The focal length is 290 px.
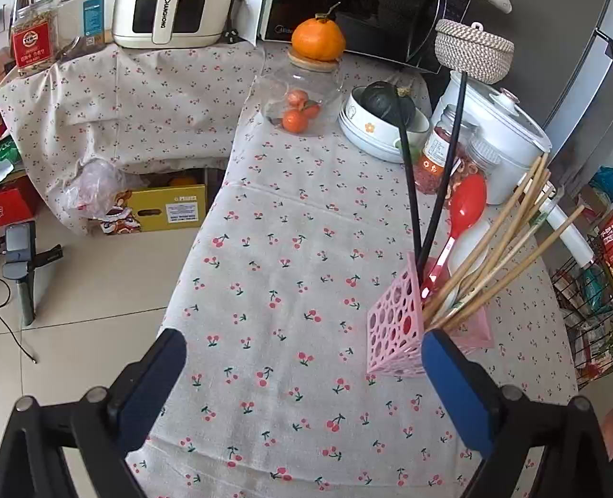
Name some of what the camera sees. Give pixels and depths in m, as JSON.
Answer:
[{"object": "pink holder", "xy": [395, 332], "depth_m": 0.224}]

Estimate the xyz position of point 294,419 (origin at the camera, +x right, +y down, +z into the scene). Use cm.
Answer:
(-1.0, 14.3, 21.6)

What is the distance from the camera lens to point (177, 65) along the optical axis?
432mm

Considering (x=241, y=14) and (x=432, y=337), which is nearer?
(x=432, y=337)

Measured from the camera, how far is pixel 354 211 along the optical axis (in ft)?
1.246

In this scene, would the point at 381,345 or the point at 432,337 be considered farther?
the point at 381,345

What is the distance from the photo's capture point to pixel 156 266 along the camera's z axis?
597 mm

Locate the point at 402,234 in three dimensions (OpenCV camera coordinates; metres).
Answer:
(0.129, -0.020, 0.380)

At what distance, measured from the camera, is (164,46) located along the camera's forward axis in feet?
1.291

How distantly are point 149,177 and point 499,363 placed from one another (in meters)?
0.711

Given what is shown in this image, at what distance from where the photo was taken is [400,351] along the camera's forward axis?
208 mm

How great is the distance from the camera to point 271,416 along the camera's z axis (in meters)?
0.213

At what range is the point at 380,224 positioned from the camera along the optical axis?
14.93 inches

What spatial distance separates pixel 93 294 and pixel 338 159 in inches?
22.55

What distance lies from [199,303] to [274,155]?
0.245 metres

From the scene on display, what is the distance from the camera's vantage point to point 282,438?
204 mm

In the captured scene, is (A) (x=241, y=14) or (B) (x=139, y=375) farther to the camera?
(A) (x=241, y=14)

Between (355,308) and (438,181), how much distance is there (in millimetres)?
268
